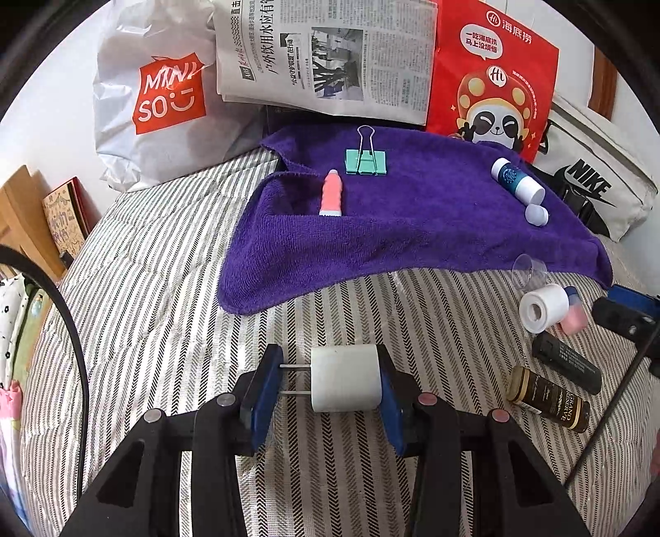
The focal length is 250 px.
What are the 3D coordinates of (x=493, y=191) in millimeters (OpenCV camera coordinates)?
(206, -117, 245)

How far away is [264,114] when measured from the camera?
0.886ft

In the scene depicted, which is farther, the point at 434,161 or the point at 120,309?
the point at 434,161

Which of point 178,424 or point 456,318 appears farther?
point 456,318

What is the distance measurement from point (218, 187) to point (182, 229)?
76mm

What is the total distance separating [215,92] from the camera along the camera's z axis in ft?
0.600

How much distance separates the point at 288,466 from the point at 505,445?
3.45 inches

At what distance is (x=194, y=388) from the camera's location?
0.112m

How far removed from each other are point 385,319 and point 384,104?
0.266 metres

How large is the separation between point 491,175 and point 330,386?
347 mm

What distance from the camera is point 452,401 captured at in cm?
10.9

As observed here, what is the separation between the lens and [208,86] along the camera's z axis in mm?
172

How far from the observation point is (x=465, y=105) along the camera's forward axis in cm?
24.0

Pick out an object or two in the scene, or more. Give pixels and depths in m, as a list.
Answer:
- purple towel [413, 231]: 0.140 m
- striped bed cover [165, 298]: 0.149 m

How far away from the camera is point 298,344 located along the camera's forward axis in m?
0.131

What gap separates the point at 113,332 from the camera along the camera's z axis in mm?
128

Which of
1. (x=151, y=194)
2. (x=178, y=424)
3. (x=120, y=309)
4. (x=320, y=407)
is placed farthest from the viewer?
(x=151, y=194)

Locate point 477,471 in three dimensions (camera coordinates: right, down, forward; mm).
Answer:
(48, 59, 53)
